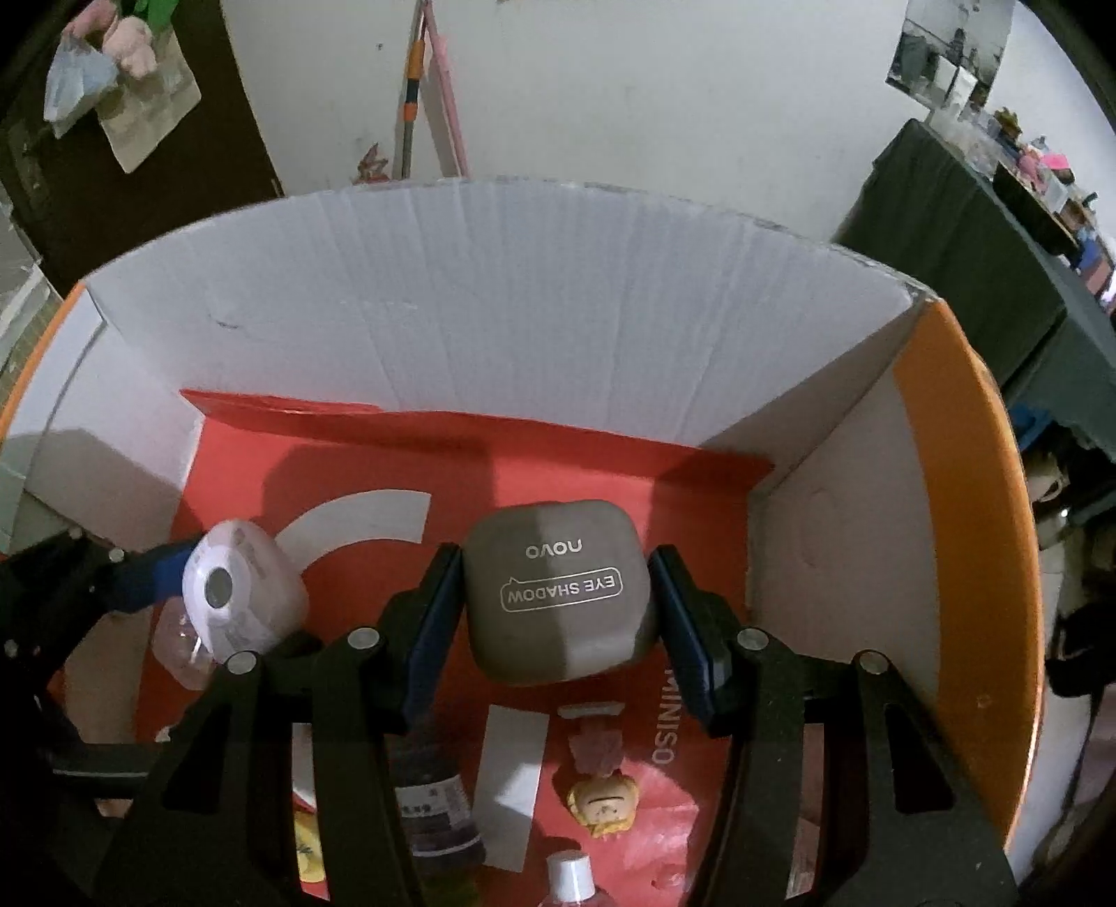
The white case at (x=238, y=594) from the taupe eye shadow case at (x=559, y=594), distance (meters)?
0.097 m

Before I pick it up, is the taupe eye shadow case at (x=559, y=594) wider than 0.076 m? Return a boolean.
false

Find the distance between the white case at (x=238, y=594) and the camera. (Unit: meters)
0.099 m

